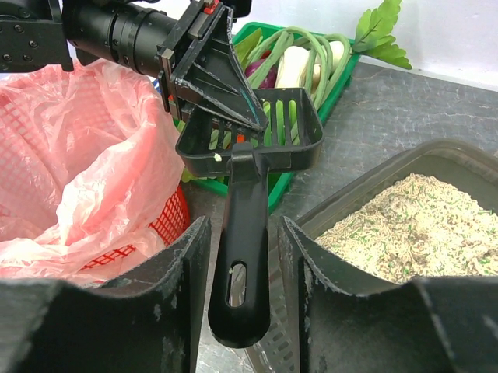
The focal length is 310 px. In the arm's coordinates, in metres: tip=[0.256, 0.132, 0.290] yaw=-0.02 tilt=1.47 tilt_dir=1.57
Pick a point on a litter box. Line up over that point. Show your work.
Litter box: at (455, 162)
Where the gripper would land: (243, 224)
Offset right in the image ≈ 0.227 m
Offset up in the image ≈ 0.154 m
Image right, in the arm's axes = (cos(yaw), sin(yaw)) = (cos(-0.02), sin(-0.02)) = (1.000, -0.020)
Image up, in the arm's axes = (-sin(yaw), cos(yaw)) = (0.020, 1.000)
Move = offset right · image right + offset up · image up = 0.227 · (1.000, -0.020) + 0.154 · (0.020, 1.000) = (0.230, 0.149) m
Target = tip + move = (0.256, 0.132) + (0.230, 0.149) = (0.486, 0.281) m
Length of the move = √(0.230² + 0.149²) = 0.274 m
Lined up before moving (within 0.02 m)? 0.274 ≥ 0.02, so no
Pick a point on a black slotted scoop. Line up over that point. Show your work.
Black slotted scoop: at (285, 148)
Where the gripper would land: (243, 224)
Offset right in the image ≈ 0.025 m
Offset up in the image ≈ 0.062 m
Image right, in the arm's axes = (cos(yaw), sin(yaw)) = (cos(-0.02), sin(-0.02)) = (1.000, -0.020)
Image up, in the arm's axes = (-sin(yaw), cos(yaw)) = (0.020, 1.000)
Move = offset right · image right + offset up · image up = 0.025 · (1.000, -0.020) + 0.062 · (0.020, 1.000) = (0.026, 0.061) m
Target = tip + move = (0.256, 0.132) + (0.026, 0.061) = (0.282, 0.193) m
Length of the move = √(0.026² + 0.061²) = 0.066 m
Lined up before moving (within 0.02 m)? 0.066 ≥ 0.02, so no
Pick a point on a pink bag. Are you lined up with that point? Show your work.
Pink bag: at (97, 134)
Where the gripper would land: (243, 224)
Offset right in the image ≈ -0.211 m
Offset up in the image ≈ 0.208 m
Image right, in the arm's axes = (cos(yaw), sin(yaw)) = (cos(-0.02), sin(-0.02)) = (1.000, -0.020)
Image up, in the arm's axes = (-sin(yaw), cos(yaw)) = (0.020, 1.000)
Move = offset right · image right + offset up · image up = -0.211 · (1.000, -0.020) + 0.208 · (0.020, 1.000) = (-0.207, 0.212) m
Target = tip + move = (0.256, 0.132) + (-0.207, 0.212) = (0.049, 0.344) m
Length of the move = √((-0.207)² + 0.212²) = 0.296 m
Lined up (within 0.02 m)? 0.296 ≥ 0.02, so no
